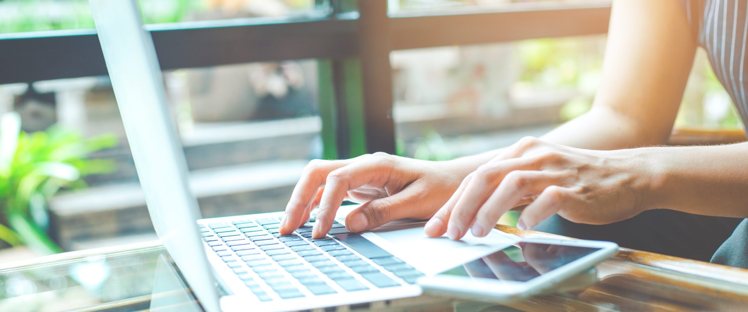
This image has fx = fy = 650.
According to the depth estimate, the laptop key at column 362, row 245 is 52 centimetres from the camera.
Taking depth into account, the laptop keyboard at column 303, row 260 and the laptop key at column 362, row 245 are 5 centimetres apart.
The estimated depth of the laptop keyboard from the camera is 49 centimetres.
